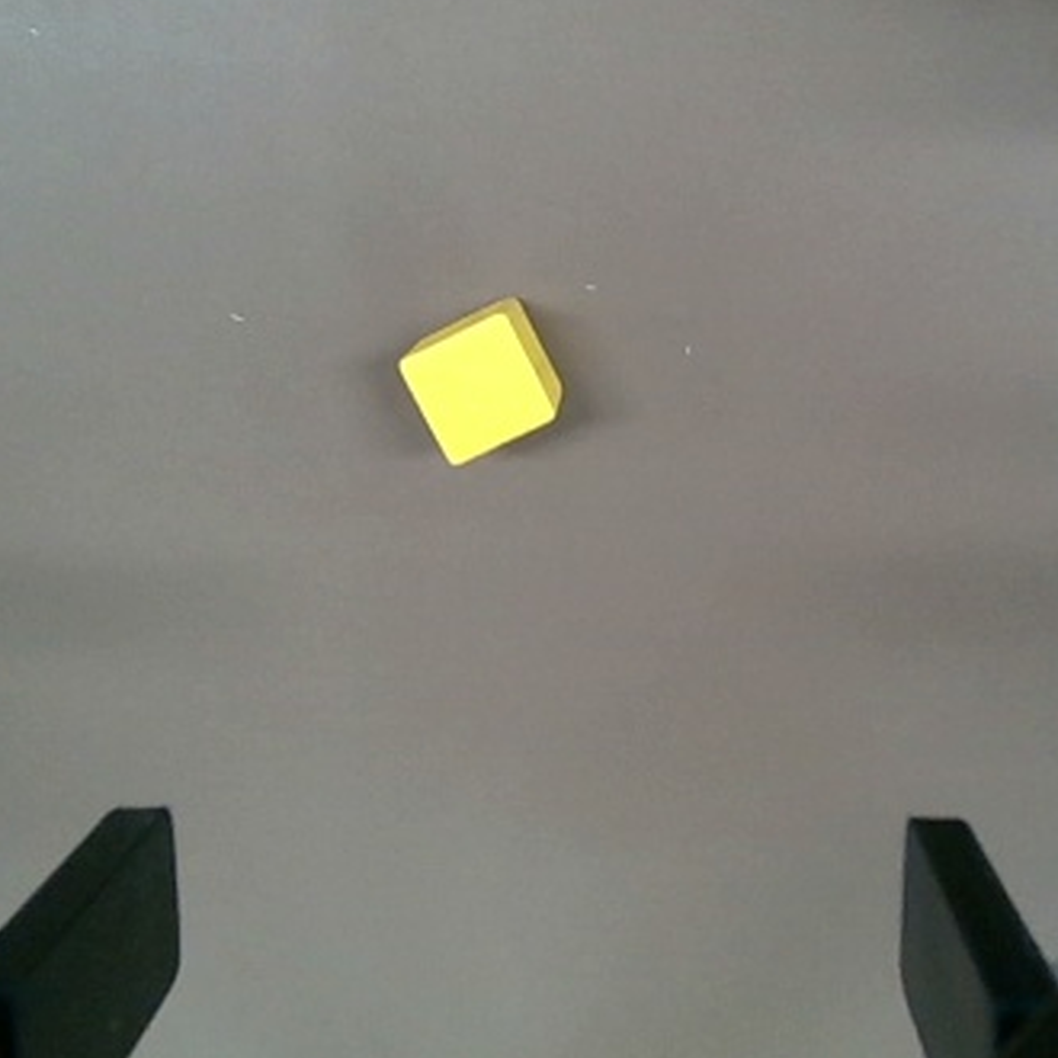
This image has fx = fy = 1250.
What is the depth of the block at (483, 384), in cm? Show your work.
Physical size ≈ 5.3 cm
Edges: (453, 322), (511, 440)
Size in the image = √((511 - 453)² + (440 - 322)²) = 131 px
Depth = focal length × physical size / size in the image = 1250 × 5.3 / 131 = 50.6 cm
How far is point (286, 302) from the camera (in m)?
0.55
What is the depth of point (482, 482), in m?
0.56
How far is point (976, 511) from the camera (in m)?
0.56
